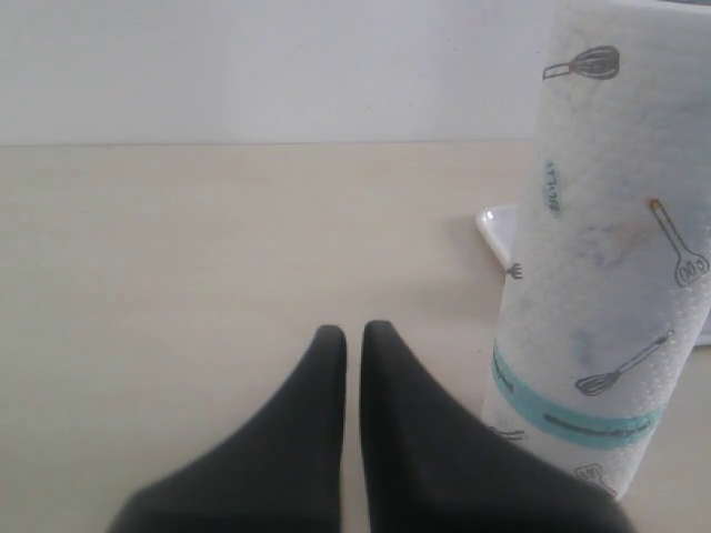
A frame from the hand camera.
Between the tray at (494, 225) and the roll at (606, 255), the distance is thirty-one centimetres.
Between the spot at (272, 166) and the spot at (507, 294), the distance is forty-one centimetres.
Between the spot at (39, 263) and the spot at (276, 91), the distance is thirty-one centimetres.
